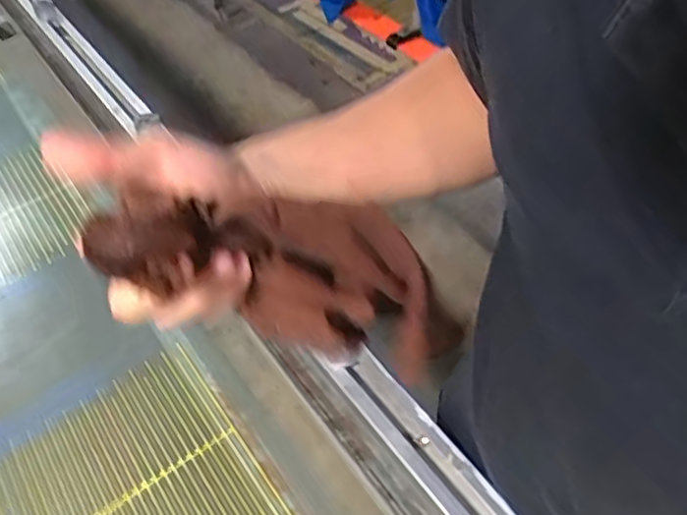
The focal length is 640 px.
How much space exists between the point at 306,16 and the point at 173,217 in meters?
2.275

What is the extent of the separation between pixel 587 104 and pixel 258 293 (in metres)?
0.204

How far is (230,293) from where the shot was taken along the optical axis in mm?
363

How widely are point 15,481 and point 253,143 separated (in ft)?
1.523

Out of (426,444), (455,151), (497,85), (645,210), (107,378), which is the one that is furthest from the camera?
(107,378)

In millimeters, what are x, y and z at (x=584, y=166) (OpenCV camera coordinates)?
(106, -40, 283)

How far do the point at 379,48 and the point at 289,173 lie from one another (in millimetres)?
1872

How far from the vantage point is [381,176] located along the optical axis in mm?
458

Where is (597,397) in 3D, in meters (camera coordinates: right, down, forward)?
(0.130, 0.072, 0.329)

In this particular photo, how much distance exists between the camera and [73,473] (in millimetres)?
659

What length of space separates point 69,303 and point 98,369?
104 millimetres

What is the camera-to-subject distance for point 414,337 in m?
0.430

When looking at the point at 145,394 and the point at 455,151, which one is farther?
the point at 145,394

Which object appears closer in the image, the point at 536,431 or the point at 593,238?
the point at 593,238

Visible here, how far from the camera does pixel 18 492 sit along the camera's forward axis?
646 mm

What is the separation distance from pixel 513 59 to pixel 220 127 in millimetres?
2157

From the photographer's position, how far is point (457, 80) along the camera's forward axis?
48.2cm

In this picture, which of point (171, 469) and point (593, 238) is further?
point (171, 469)

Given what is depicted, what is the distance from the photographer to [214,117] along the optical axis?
2.376 metres

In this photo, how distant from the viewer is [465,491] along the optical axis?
61.3 cm

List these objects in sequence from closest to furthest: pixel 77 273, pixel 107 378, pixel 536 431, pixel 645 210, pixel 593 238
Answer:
pixel 645 210, pixel 593 238, pixel 536 431, pixel 107 378, pixel 77 273

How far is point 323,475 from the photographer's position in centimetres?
146.9

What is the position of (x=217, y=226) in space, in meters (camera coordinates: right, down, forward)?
(-0.067, -0.017, 0.345)
